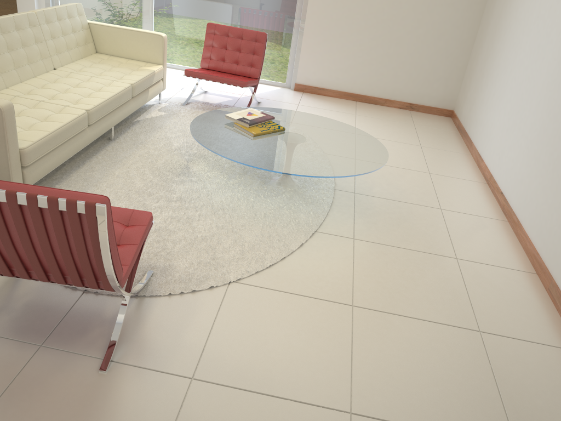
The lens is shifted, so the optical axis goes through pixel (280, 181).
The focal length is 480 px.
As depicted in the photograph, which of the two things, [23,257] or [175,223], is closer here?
[23,257]

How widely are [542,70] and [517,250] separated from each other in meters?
1.43

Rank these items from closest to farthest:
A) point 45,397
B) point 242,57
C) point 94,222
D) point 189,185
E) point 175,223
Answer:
point 94,222 < point 45,397 < point 175,223 < point 189,185 < point 242,57

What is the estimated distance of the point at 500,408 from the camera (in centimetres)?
219

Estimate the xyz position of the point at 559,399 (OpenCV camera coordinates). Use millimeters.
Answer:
(1318, 1026, 2290)

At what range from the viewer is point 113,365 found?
83.7 inches

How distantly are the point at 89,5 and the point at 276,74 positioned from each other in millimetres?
2627

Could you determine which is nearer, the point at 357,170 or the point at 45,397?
the point at 45,397

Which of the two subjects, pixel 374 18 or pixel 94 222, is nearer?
pixel 94 222

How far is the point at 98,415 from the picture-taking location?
1.90 metres

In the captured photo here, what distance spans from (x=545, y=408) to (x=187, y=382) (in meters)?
1.64

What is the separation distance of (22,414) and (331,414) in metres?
1.23

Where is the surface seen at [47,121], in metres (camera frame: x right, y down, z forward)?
(-1.60, -0.41, 3.33)

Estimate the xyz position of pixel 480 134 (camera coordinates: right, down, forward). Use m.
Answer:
(2.05, -0.48, 4.98)

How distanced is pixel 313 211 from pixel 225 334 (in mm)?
1404

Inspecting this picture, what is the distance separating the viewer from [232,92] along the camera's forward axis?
19.5ft

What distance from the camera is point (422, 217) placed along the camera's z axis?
372 centimetres

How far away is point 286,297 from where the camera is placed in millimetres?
2681

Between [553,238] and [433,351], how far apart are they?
1282 mm

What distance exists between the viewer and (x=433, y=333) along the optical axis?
2580mm

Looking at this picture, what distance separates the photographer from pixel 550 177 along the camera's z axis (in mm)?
3316

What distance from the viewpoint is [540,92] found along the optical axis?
3.72 m

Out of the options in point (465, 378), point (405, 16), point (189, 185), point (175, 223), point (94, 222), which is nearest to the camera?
point (94, 222)
